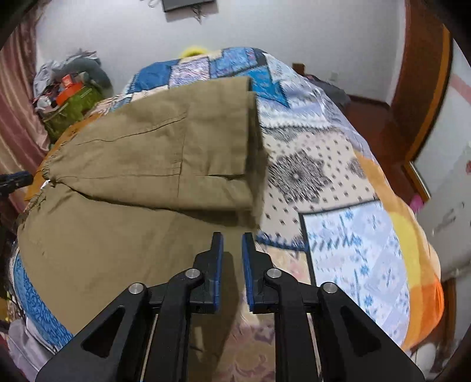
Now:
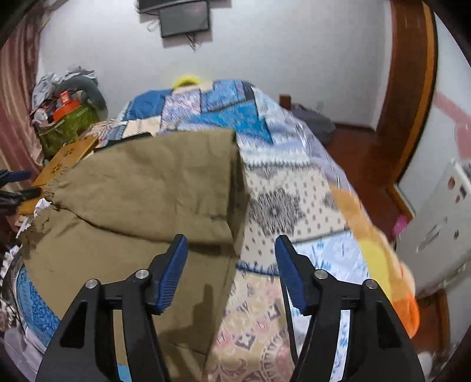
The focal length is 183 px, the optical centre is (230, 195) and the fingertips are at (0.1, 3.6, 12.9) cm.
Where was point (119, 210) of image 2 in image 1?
[117, 176]
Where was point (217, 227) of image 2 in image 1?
[233, 190]
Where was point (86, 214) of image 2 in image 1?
[80, 186]
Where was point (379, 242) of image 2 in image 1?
[408, 217]
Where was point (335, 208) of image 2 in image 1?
[362, 175]
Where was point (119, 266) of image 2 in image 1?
[114, 241]
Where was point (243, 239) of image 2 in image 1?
[263, 206]
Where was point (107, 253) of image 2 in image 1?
[100, 227]
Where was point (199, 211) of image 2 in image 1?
[210, 171]
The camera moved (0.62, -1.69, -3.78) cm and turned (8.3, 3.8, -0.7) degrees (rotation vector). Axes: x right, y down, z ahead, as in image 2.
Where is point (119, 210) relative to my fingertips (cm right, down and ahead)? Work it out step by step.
In image 1: (117, 176)
Lens distortion: significant, but it mostly cancels in the depth
Corrected for the turn = (117, 176) rotated by (-8.3, -3.8, 0.7) degrees = (100, 201)
Parallax in x = 100 - 119 = -19 px
Pixels from centre = 100 - 230 = -130 px
Depth = (focal length × move right - pixels from centre × move ahead) / parallax = (183 × 0.62 - (-130) × (-3.78)) / (-19) = (113.46 - 491.4) / (-19) = -377.94 / (-19) = 19.9 cm
Right of the camera ≈ -14.0 cm
Down from the camera ≈ 1.9 cm
Offset = (right, down, depth) - fingertips = (-14.0, 1.9, 19.9) - (0.1, 3.6, 12.9) = (-14.1, -1.7, 7.0) cm
Is that point where the fingertips would close? no
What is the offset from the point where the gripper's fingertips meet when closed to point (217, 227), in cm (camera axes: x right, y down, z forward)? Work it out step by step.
In image 1: (233, 190)
Lens distortion: too large to triangulate
Depth by eye ≈ 18.6 cm
Right of the camera ≈ -1.4 cm
Down from the camera ≈ 3.4 cm
Offset = (right, down, depth) - fingertips = (-1.4, 3.4, 18.6) - (0.1, 3.6, 12.9) = (-1.5, -0.2, 5.7) cm
Is that point where the fingertips would close? no
